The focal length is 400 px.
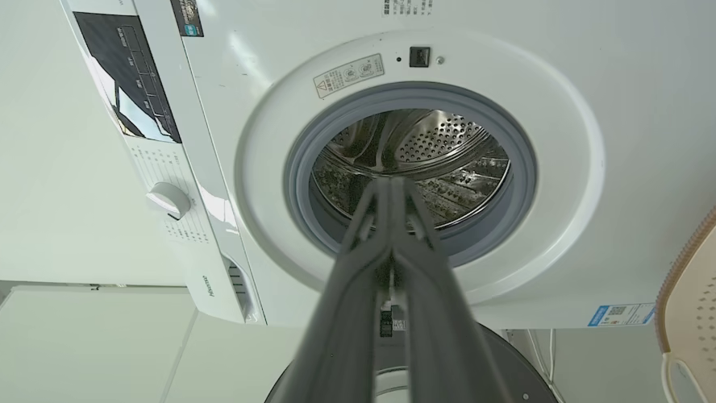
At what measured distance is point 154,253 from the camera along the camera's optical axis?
1.580 metres

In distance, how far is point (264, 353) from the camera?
4.558 feet

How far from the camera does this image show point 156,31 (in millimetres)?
403

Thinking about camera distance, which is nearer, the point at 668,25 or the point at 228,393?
the point at 668,25

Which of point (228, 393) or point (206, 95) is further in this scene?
point (228, 393)

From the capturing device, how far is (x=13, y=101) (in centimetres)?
118.5

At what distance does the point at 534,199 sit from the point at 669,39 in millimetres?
249

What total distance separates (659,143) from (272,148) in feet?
1.568

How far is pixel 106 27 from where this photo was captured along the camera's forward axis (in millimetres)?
414

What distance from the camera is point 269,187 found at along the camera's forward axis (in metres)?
0.551

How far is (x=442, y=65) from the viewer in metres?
0.423

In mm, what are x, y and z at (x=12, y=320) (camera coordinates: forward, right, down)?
(1628, -1347, 463)

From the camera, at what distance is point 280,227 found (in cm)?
60.6

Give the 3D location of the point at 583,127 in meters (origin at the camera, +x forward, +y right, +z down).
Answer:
(0.460, 0.273, -0.089)

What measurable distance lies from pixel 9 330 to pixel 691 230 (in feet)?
7.022

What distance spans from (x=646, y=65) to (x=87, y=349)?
1805 mm

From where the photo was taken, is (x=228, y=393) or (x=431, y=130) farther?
(x=228, y=393)

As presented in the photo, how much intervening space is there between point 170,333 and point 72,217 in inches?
21.51

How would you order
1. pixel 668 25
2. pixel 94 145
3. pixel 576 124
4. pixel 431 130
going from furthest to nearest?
pixel 94 145
pixel 431 130
pixel 576 124
pixel 668 25

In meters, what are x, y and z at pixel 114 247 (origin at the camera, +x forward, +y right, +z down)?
(1.582, -0.927, 0.170)

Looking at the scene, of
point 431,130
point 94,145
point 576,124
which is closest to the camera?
point 576,124

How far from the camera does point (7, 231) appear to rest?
1579 millimetres

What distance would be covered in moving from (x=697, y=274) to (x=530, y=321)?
282mm
